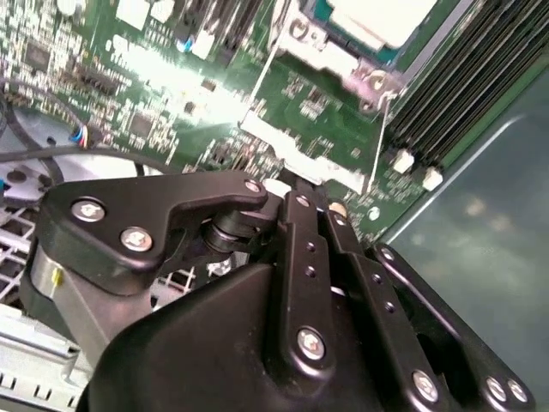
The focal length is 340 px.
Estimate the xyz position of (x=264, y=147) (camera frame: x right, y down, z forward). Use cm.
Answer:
(-0.5, -3.2, 19.5)

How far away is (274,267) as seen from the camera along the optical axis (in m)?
0.09

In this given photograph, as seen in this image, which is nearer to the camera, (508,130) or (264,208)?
(264,208)

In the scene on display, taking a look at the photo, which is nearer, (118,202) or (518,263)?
(118,202)

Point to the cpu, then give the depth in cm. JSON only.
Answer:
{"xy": [382, 17], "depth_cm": 15.0}

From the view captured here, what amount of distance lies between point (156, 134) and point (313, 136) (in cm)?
8.8

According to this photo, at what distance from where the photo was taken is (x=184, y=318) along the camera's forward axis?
63mm

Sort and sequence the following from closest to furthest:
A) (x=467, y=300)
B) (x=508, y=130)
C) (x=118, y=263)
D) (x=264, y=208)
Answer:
1. (x=118, y=263)
2. (x=264, y=208)
3. (x=508, y=130)
4. (x=467, y=300)

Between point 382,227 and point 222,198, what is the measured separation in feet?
0.49

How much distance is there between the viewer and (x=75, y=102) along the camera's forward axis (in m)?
0.18

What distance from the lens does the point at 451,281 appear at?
0.631ft

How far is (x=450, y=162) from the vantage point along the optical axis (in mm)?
194

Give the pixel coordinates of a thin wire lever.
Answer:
(379,141)

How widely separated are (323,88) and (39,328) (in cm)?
18.6

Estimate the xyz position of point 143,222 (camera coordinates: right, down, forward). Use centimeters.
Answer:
(-2.9, 0.4, 7.6)

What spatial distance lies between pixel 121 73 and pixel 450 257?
0.656 feet

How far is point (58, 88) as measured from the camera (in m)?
0.18

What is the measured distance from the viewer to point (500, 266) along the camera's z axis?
7.18 inches

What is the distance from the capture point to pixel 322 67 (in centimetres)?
16.5
